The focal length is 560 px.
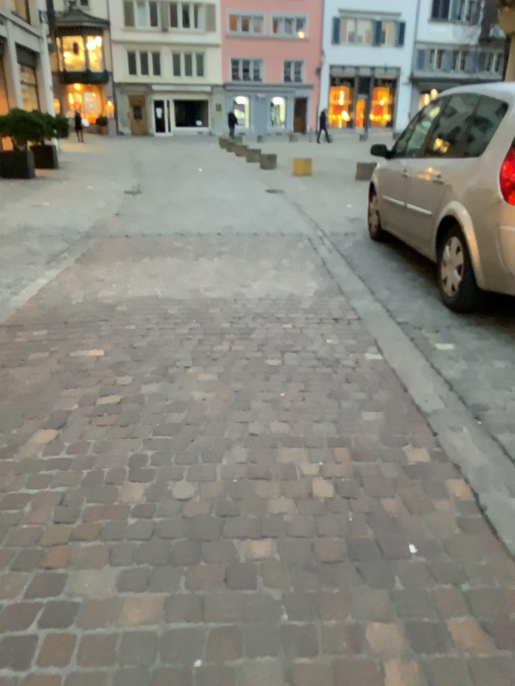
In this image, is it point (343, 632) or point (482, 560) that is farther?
point (482, 560)

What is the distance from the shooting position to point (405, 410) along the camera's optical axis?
9.10 ft

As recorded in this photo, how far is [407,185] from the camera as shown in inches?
187

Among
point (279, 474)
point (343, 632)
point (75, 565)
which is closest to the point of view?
point (343, 632)

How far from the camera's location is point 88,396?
2.87 m

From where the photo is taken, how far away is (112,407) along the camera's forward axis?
275 centimetres

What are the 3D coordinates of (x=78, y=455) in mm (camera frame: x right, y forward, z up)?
(-745, 2352, -502)

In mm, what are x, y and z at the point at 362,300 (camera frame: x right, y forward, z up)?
(822, 4383, 275)

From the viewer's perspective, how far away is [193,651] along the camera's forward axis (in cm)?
147

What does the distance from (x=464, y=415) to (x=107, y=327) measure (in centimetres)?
234

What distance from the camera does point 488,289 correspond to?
148 inches

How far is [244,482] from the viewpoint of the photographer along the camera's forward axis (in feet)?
7.10

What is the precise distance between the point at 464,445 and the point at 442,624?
1.05 meters

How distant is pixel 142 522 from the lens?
1.94 metres

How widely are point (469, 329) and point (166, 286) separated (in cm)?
238

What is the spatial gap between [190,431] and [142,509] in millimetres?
555

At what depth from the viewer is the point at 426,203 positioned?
14.7 feet

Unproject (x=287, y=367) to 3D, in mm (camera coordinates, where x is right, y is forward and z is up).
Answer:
(173, 3195, -180)

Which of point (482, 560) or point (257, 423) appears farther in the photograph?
point (257, 423)

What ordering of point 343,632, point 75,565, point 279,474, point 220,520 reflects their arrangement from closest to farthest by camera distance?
point 343,632, point 75,565, point 220,520, point 279,474

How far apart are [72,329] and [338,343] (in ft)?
5.85

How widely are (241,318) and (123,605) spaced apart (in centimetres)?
250

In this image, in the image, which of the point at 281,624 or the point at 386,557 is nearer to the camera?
the point at 281,624
